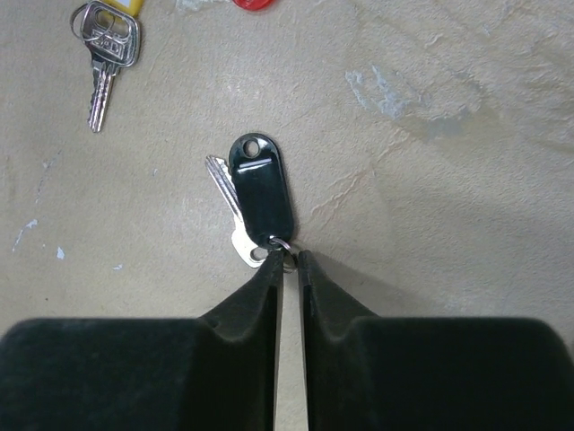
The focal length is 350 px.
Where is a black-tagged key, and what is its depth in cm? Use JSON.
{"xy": [257, 175], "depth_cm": 14.5}
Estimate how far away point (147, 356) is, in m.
0.032
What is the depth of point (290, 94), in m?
0.135
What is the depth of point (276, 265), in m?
0.121
